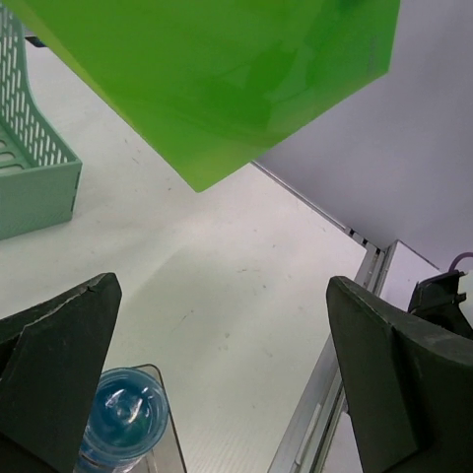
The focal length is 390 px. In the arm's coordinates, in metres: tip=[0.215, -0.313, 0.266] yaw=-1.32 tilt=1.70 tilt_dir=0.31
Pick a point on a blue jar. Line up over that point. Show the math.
Blue jar: at (127, 423)
Where the gripper would land: (121, 439)
Gap right in the picture ≈ 0.002 m
Gap up in the picture ≈ 0.011 m
Picture right, in the arm's axes = (cos(yaw), sin(yaw)) = (cos(-1.32), sin(-1.32)) = (0.248, -0.969)
Picture up, in the arm's axes = (-sin(yaw), cos(yaw)) = (0.969, 0.248)
Move = gap right * picture right + gap up * picture up = 0.002 * (0.248, -0.969) + 0.011 * (0.969, 0.248) = (0.011, 0.001) m
Goal = tip + move = (0.215, -0.313) + (0.011, 0.001) = (0.226, -0.312) m
Length of the move = sqrt(0.011^2 + 0.001^2) = 0.011 m
Lined up already (within 0.02 m)? 0.011 < 0.02, so yes
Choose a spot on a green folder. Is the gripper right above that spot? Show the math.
Green folder: at (215, 79)
Where the gripper would land: (121, 439)
Gap right in the picture ≈ -0.013 m (measured in the arm's xy plane; from this camera angle, the point appears right of the landing spot)
Gap up in the picture ≈ 0.203 m
Picture right, in the arm's axes = (cos(yaw), sin(yaw)) = (cos(-1.32), sin(-1.32)) = (0.248, -0.969)
Picture up, in the arm's axes = (-sin(yaw), cos(yaw)) = (0.969, 0.248)
Move = gap right * picture right + gap up * picture up = -0.013 * (0.248, -0.969) + 0.203 * (0.969, 0.248) = (0.193, 0.063) m
Goal = tip + move = (0.215, -0.313) + (0.193, 0.063) = (0.408, -0.250) m
Length of the move = sqrt(0.193^2 + 0.063^2) = 0.203 m
Lined up (within 0.02 m)? 0.203 >= 0.02, so no
